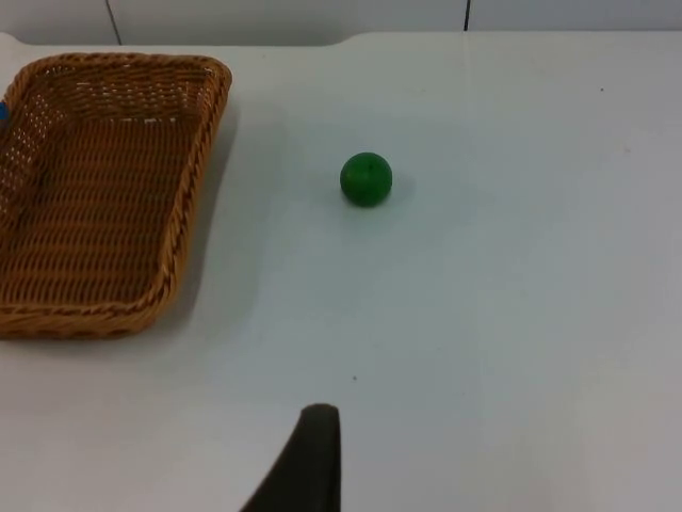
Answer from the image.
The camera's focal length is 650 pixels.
Does pixel (405, 113) appear closer to the camera than pixel (459, 430) in this picture?

No

Give the depth of the ball relative to the camera. Reply in plain English.

I'd estimate 530 mm.

